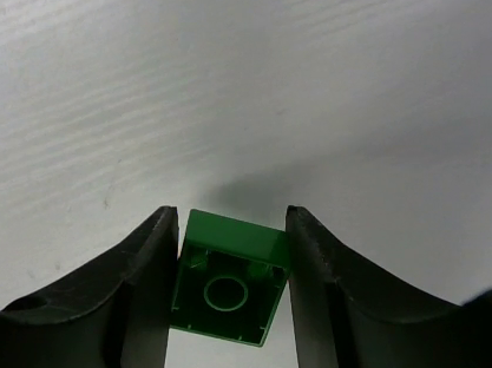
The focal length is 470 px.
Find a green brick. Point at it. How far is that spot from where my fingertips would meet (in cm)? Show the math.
Where the fingertips would meet: pixel (230, 217), depth: about 14.9 cm
Green brick: pixel (233, 273), depth: about 13.1 cm
Ahead = object depth - fingertip depth = 13.1 - 14.9 = -1.8 cm
Right of the fingertips: about 0.1 cm
Down from the fingertips: about 1.3 cm
Distance = sqrt(ahead^2 + right^2 + down^2) = sqrt((-1.8)^2 + 0.1^2 + 1.3^2) = 2.2 cm
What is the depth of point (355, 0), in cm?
15.5
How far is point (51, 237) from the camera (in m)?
0.18
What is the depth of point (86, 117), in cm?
16.8
